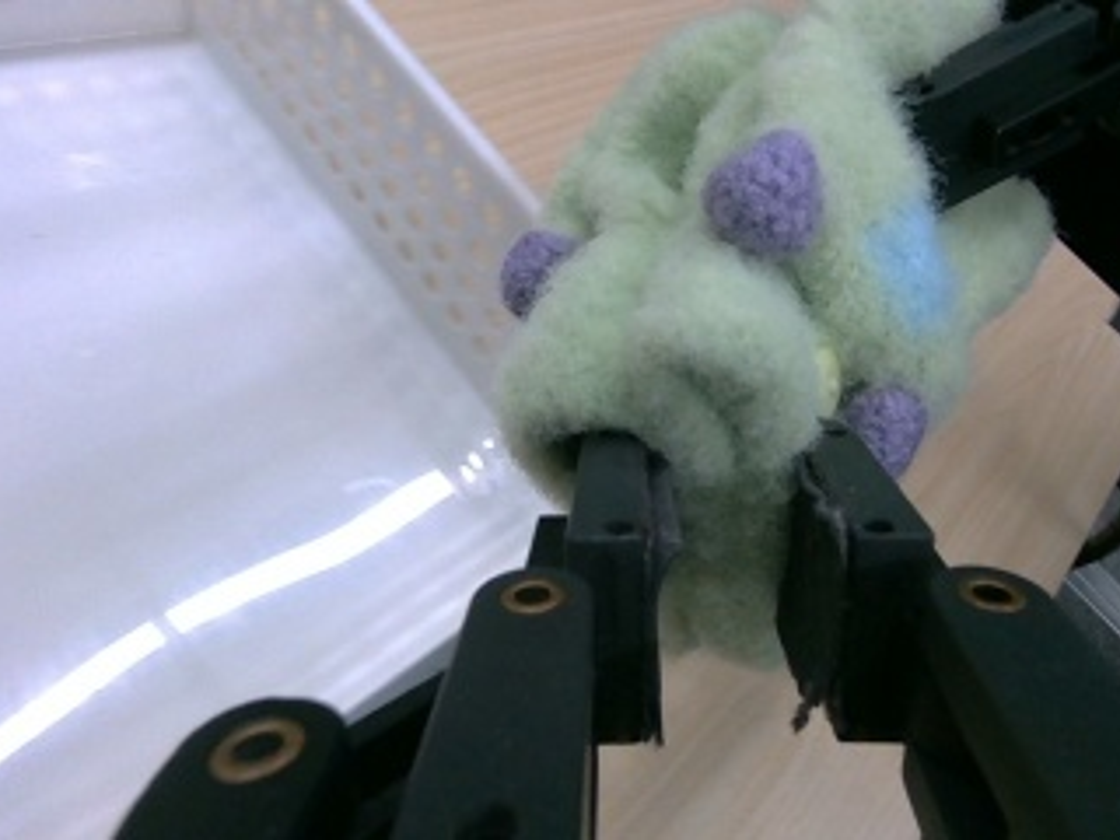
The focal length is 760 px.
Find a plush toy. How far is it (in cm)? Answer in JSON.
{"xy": [750, 288], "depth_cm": 8.8}
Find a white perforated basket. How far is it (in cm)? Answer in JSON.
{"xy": [225, 498], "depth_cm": 22.1}
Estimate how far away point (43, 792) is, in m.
0.173
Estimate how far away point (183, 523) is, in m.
0.214
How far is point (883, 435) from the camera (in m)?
0.100
